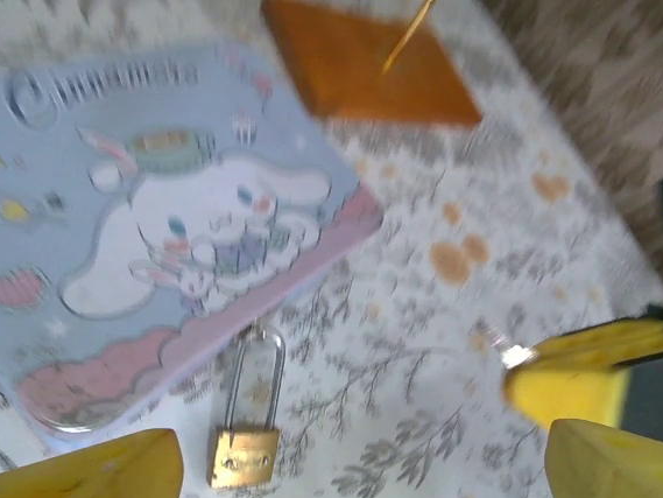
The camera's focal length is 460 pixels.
If the camera pans right, does the pale blue tin @ column 154, row 258 leave the frame earlier or later than whatever is at the centre right now?
earlier

If I poke the pale blue tin @ column 154, row 258 on its right side, will it slide toward the centre of the photo?
no

Which side of the padlock do I put my fingers on to slide it farther from the gripper, left or right, in the camera view?
right

